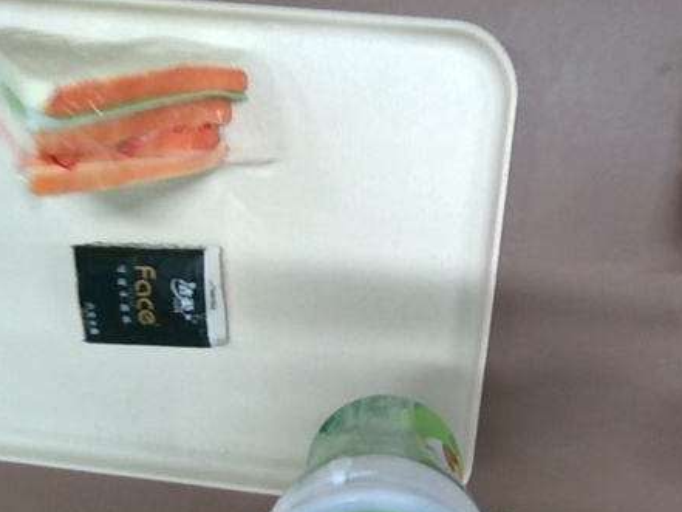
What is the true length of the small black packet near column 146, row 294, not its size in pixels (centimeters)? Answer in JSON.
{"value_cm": 7.3}

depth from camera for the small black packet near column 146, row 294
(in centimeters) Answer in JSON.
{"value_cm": 31.0}

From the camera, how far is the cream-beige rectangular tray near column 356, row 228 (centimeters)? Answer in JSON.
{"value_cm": 32.3}

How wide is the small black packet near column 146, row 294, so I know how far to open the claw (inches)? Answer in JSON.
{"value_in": 2.0}

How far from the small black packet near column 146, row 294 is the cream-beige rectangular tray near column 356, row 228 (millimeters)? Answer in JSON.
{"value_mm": 115}

